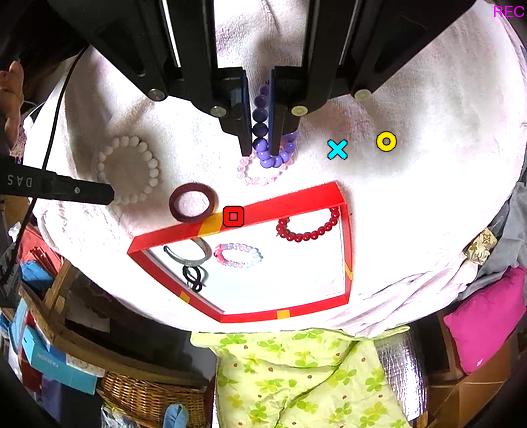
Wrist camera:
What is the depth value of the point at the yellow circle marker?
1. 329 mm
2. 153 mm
2
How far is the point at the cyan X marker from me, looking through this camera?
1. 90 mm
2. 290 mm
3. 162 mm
3
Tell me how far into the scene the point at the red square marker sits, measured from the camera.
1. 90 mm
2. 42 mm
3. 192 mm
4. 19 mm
3
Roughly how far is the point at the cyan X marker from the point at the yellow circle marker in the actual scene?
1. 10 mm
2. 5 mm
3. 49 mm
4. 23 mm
3
